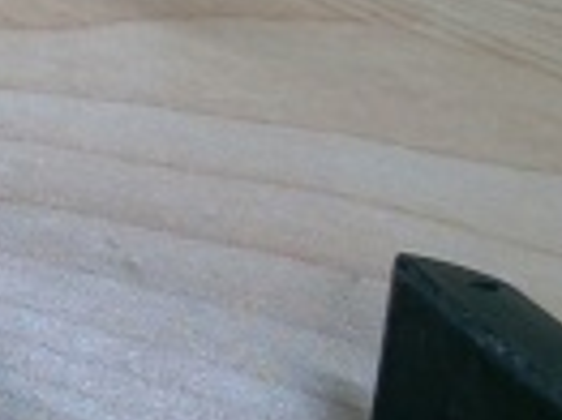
**Estimate depth: pixel (405, 272). Answer in centimeters.**
approximately 9.6 cm

**Compute the depth of pixel (491, 75) in camera coordinates. Answer in centimeters.**
approximately 15.1 cm

**I need to know: is pixel (409, 417) over 20 cm from the camera? Write 1 for yes and 0 for no.**
0

